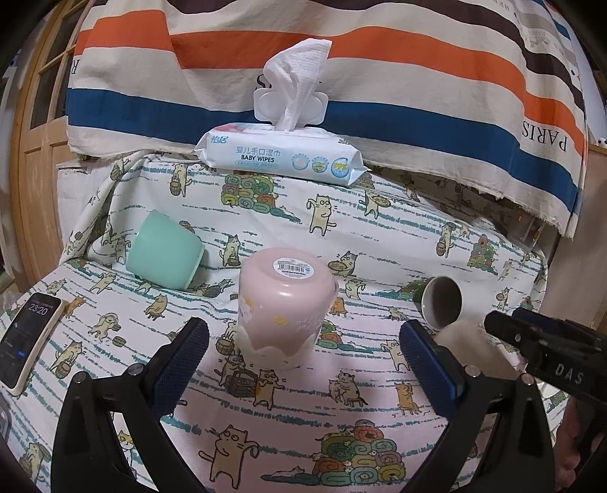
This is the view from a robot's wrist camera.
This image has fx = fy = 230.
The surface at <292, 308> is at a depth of 17.0 cm.
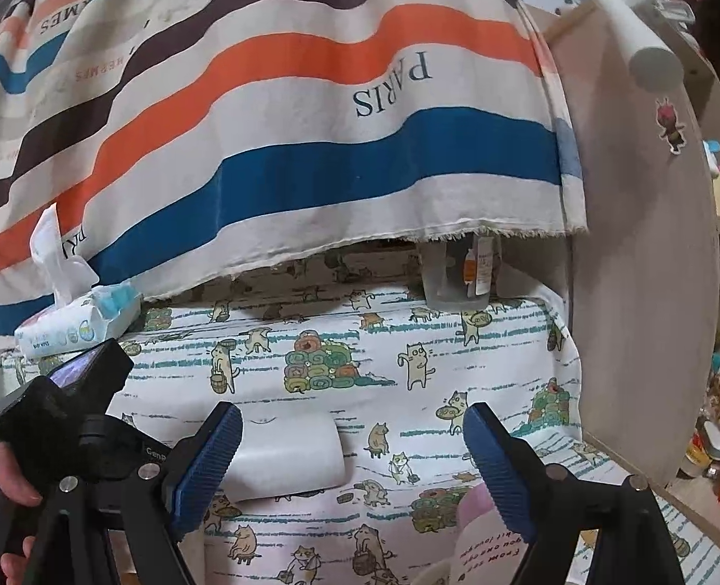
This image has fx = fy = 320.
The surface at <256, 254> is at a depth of 27.4 cm.
